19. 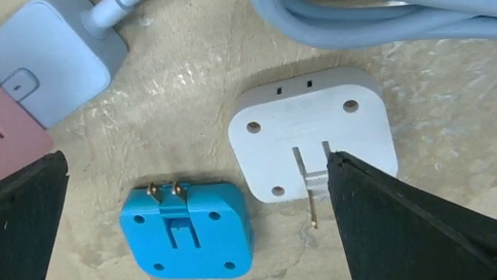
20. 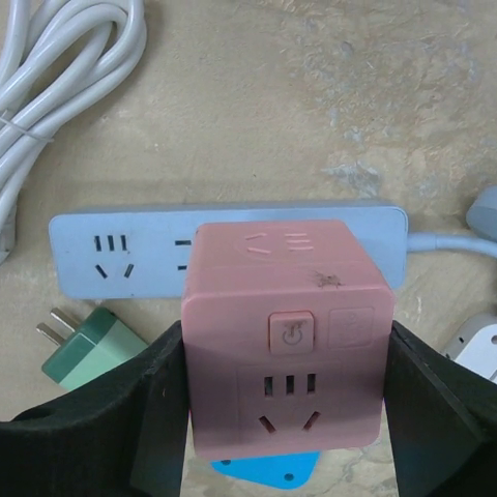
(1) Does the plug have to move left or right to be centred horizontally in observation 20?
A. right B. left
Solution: A
